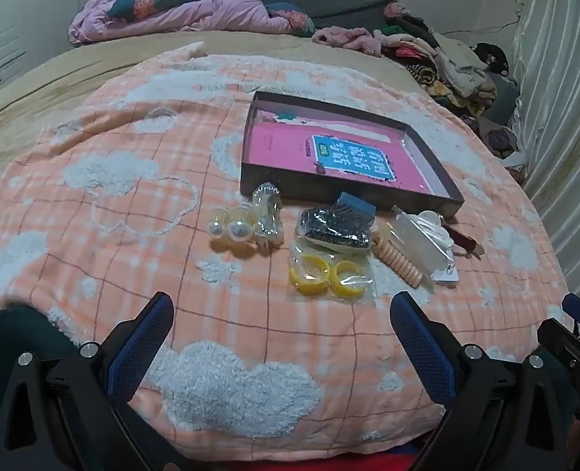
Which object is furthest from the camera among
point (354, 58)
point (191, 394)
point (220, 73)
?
point (354, 58)

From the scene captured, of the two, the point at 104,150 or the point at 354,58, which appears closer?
the point at 104,150

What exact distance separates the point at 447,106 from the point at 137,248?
77.06 inches

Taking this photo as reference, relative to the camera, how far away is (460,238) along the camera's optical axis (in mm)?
288

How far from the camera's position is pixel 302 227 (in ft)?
0.856

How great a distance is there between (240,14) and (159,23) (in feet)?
1.493

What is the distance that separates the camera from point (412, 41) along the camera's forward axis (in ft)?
4.072

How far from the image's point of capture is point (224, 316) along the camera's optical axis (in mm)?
203

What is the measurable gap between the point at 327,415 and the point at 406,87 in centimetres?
110.8

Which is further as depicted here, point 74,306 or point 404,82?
point 404,82

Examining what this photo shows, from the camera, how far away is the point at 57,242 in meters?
0.192

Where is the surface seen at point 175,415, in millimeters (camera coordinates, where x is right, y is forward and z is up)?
(-90, 162, -147)

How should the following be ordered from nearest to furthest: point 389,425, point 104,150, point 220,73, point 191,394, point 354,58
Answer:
point 191,394
point 389,425
point 104,150
point 220,73
point 354,58

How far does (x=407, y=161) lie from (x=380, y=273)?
0.257 meters

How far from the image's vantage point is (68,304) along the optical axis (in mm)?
170

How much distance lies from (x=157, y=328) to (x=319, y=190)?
0.229 metres

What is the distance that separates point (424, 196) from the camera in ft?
0.972

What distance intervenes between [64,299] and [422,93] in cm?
124.1

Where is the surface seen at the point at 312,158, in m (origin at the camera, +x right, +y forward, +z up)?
(0.031, 0.353, 0.106)

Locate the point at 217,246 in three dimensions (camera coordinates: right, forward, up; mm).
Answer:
(-68, 239, -11)

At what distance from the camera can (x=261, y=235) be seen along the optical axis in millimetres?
234

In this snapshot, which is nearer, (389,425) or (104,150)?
(389,425)

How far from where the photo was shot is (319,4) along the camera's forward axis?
55.37 inches
